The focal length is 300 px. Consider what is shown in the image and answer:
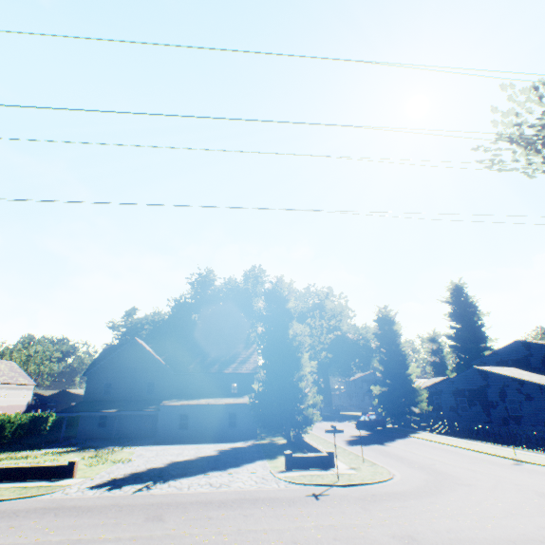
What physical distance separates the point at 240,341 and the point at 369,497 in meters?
38.3

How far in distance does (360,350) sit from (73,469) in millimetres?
64442

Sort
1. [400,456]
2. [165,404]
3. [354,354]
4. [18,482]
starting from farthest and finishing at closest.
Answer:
[354,354], [165,404], [400,456], [18,482]

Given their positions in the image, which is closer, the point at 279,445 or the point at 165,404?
the point at 279,445

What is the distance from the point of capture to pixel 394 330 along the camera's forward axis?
42.0 metres

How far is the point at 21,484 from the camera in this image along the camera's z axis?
48.2ft

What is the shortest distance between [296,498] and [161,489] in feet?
21.0

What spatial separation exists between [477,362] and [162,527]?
4632 cm

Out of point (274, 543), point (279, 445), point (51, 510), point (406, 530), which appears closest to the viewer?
point (274, 543)

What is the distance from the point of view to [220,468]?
17973mm

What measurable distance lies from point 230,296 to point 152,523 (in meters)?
49.2

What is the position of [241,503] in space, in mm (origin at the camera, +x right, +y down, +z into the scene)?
(-1256, 9414, 11901)

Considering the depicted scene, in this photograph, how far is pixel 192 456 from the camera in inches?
864

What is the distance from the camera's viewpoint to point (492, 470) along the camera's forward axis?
54.5 ft

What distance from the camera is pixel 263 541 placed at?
8.77 meters

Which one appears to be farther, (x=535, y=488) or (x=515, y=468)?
(x=515, y=468)

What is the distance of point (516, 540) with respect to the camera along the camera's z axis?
8735mm

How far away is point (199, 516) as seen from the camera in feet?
34.9

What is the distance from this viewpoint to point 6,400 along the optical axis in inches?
1943

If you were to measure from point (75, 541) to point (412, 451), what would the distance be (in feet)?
72.2

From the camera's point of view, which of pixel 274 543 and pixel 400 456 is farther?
pixel 400 456

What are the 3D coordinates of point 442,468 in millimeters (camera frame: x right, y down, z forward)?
(9716, 11331, 17228)

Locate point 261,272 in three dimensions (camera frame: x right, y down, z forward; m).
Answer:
(-2.02, 0.32, 54.21)
